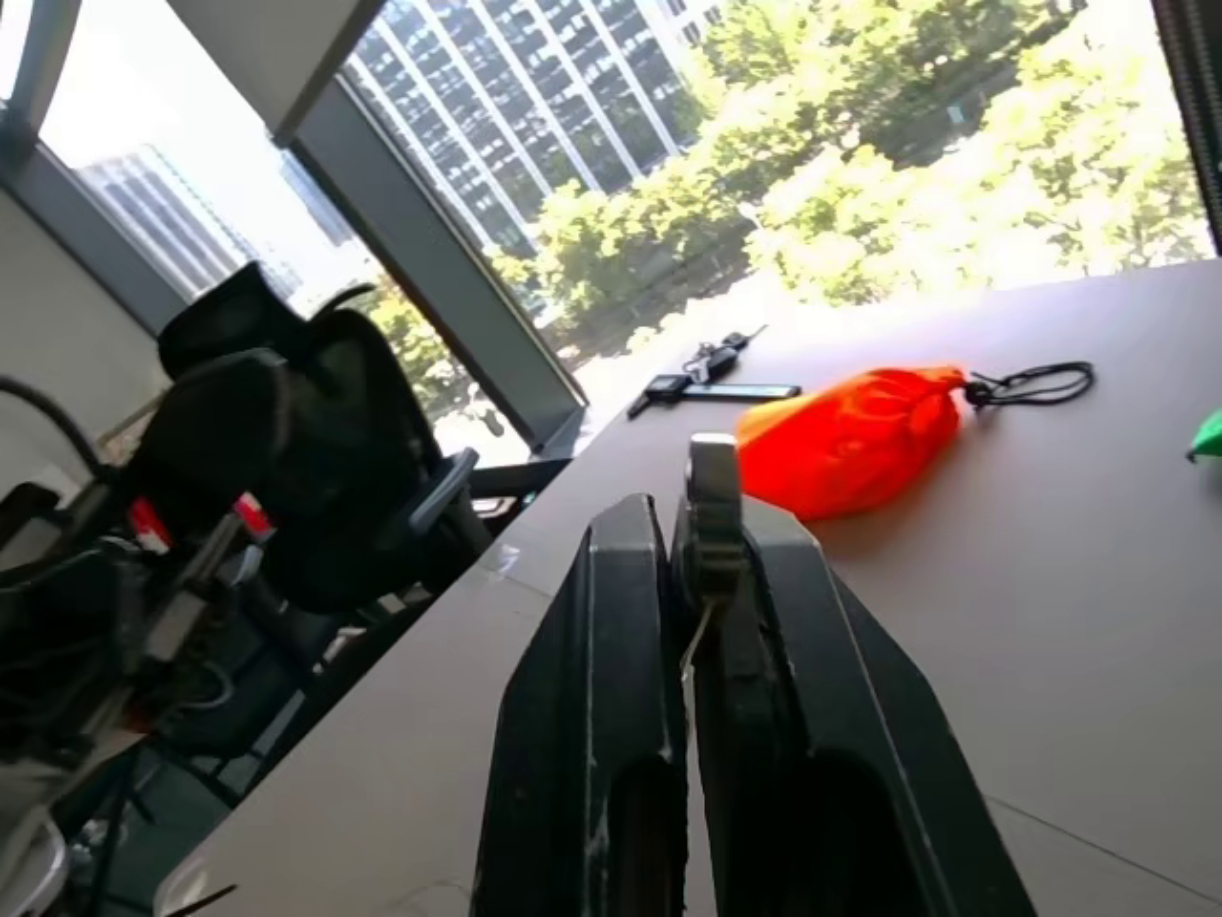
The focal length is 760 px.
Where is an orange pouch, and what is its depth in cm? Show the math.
Pixel: (852, 438)
Endpoints: (839, 383), (878, 507)
Size in pixels = √((878 - 839)² + (507 - 383)²) = 130 px
Real size ≈ 8.3 cm
Depth = focal length · real size / size in pixels = 760 · 8.3 / 130 = 48.5 cm
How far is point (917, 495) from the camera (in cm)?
47.2
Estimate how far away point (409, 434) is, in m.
1.122
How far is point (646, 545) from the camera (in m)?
0.082
